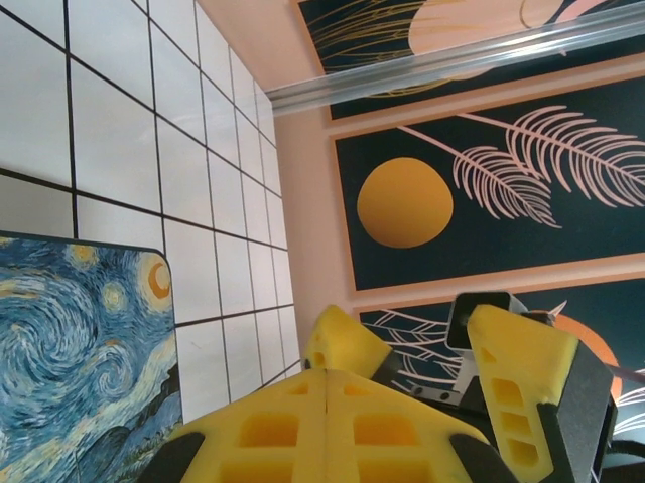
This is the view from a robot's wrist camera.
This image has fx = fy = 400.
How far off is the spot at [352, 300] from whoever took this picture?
It's 764 mm away.
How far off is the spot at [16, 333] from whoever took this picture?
It's 134 mm away.
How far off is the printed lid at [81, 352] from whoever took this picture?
It's 159 mm away.
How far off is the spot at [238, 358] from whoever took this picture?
It's 470 mm away.
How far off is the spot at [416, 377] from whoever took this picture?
It's 727 mm away.
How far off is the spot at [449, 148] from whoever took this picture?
It's 760 mm away.
